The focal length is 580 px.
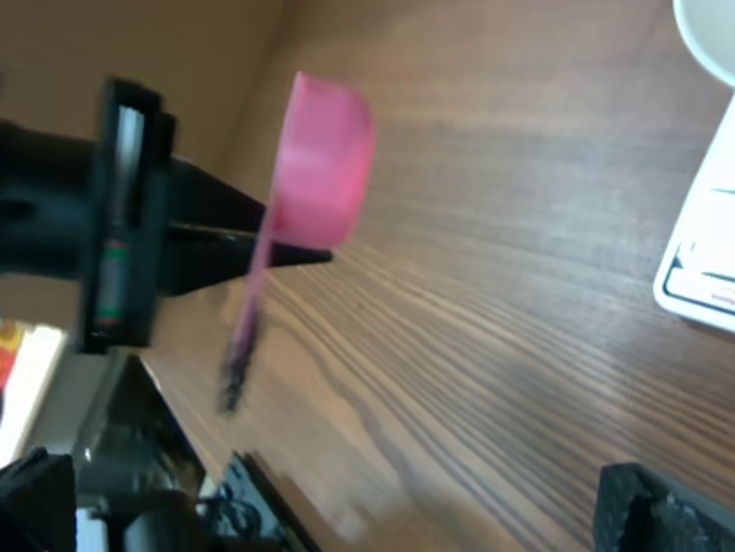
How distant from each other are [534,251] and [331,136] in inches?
8.15

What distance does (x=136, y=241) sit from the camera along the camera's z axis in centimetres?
20.3

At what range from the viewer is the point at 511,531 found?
33.4cm

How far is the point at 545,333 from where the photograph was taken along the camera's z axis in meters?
0.358

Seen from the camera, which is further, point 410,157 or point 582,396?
point 410,157

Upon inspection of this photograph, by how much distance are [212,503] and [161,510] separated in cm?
16.7

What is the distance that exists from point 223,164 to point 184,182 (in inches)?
26.72

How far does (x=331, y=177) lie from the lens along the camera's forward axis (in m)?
0.220

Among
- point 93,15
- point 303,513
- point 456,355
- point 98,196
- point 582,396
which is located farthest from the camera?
point 93,15

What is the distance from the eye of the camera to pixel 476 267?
41.7 centimetres

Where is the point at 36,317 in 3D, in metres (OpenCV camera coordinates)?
(-0.472, 0.060, 0.792)

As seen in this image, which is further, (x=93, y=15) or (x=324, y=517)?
(x=93, y=15)

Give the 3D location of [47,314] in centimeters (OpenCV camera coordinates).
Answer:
(-45.9, 5.5, 79.7)

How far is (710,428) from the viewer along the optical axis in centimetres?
27.7

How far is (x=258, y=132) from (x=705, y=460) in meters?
0.662

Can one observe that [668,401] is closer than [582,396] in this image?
Yes

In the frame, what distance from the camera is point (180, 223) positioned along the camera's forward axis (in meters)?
0.212

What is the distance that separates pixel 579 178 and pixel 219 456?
45.0cm

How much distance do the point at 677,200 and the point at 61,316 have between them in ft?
2.583

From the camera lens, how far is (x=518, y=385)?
14.21 inches

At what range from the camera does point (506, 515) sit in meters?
0.340

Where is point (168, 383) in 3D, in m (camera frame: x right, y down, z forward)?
(-0.271, 0.146, 0.766)

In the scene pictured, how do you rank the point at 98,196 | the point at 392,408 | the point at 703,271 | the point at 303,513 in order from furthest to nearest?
the point at 303,513 > the point at 392,408 > the point at 703,271 > the point at 98,196
